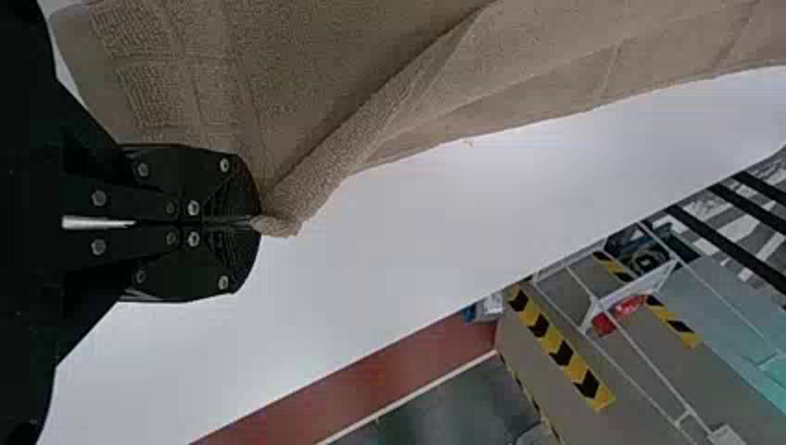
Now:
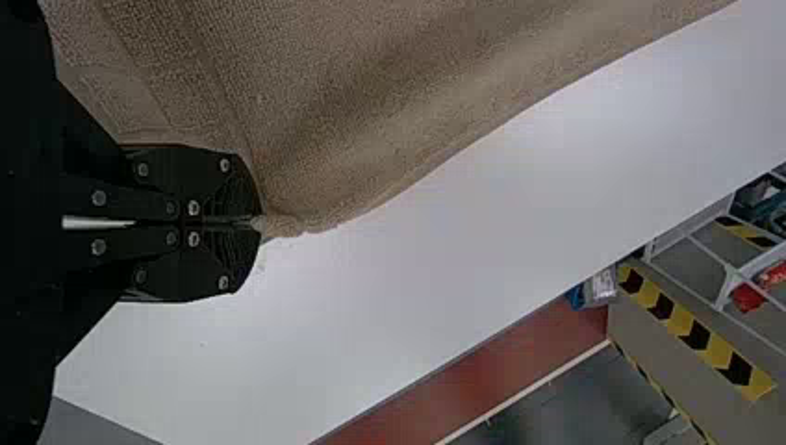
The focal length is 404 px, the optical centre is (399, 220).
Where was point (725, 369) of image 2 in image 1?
[580, 384]
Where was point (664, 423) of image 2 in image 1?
[536, 424]
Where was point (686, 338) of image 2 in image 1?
[555, 355]
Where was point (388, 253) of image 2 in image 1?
[257, 293]
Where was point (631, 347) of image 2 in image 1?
[511, 359]
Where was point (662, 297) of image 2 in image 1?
[541, 317]
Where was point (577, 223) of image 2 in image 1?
[435, 275]
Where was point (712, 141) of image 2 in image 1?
[551, 218]
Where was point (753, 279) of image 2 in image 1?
[610, 309]
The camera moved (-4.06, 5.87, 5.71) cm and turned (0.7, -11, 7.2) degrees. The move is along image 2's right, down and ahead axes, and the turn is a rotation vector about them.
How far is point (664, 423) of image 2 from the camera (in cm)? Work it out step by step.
In image 1: (536, 424)
Lens distortion: small
With the camera's turn undone = (536, 424) rotated by (-0.7, 11, -7.2) degrees = (659, 425)
Shift in x = 659 - 664 = -5 px, too small to triangulate
Estimated depth ≈ 533.6 cm
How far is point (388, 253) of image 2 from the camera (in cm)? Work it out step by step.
In image 1: (257, 293)
Lens distortion: small
With the camera's turn undone = (257, 293) rotated by (-0.7, 11, -7.2) degrees = (349, 307)
Shift in y = 307 - 253 = 54 px
Pixels from centre = 307 - 220 = 87 px
Depth = (focal length · move down - pixels from centre · move ahead) / shift = (404 · 5.87 - 87 · 5.71) / 54 = (2371.48 - 496.77) / 54 = 1874.71 / 54 = 34.7 cm
